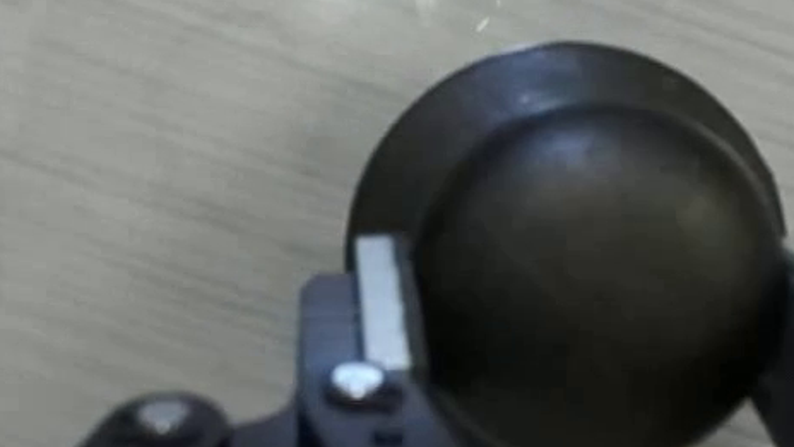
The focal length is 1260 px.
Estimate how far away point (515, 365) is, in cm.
15.6
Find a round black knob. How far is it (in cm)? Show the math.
Location: (572, 184)
Opposite edges: (485, 60), (684, 446)
Size in the image = sqrt((684 - 485)^2 + (446 - 60)^2) = 434 px
True size: about 5.7 cm
Depth = focal length * true size / size in the image = 1260 * 5.7 / 434 = 16.5 cm
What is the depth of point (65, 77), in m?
0.213
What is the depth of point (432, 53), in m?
0.211
